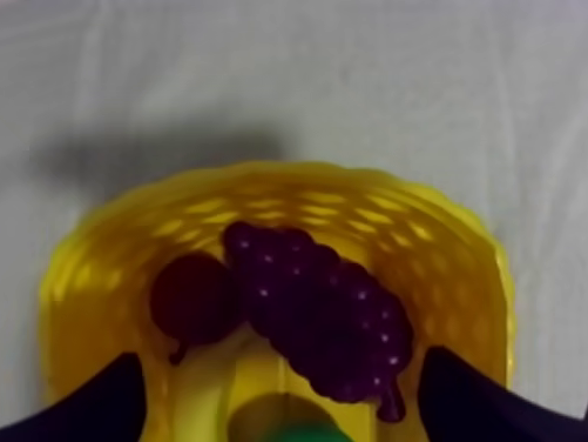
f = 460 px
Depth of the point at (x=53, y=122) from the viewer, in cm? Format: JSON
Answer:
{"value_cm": 29}
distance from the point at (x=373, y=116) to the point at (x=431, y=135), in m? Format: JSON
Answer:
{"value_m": 0.04}
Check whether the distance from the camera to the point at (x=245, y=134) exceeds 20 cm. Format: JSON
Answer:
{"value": true}
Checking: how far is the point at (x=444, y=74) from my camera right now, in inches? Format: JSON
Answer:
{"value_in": 11}
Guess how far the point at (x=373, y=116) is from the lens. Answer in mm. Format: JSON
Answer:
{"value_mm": 277}
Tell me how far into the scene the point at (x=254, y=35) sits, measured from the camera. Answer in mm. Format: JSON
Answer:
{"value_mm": 288}
